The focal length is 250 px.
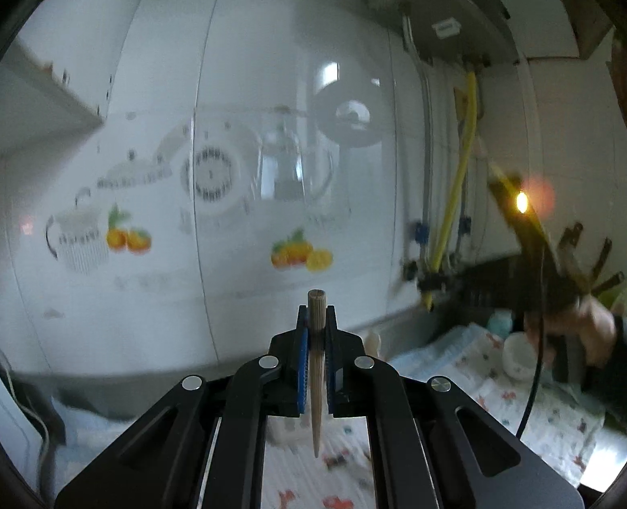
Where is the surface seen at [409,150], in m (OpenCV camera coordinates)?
(0.179, -0.196, 0.414)

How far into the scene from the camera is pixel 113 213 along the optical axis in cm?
22.8

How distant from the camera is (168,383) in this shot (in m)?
0.288

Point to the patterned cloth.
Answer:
(555, 426)

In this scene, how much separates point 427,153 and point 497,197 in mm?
279

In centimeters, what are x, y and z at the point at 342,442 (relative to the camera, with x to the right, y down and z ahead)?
(4.3, 29.2, 30.4)

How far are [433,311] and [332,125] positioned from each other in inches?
17.96

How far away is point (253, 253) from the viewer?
0.328 metres

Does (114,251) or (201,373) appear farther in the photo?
(201,373)

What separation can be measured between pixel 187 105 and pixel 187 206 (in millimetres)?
130

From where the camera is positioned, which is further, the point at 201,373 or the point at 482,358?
the point at 482,358

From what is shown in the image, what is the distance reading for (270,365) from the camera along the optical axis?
0.077 metres

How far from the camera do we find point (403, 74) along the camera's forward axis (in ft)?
1.211

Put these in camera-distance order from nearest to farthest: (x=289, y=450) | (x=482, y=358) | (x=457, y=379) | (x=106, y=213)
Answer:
(x=106, y=213), (x=289, y=450), (x=457, y=379), (x=482, y=358)

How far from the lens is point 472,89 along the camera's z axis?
1.098 feet

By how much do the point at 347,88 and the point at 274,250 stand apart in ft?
0.912

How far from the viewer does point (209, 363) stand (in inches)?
13.05

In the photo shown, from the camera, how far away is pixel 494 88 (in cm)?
40.7
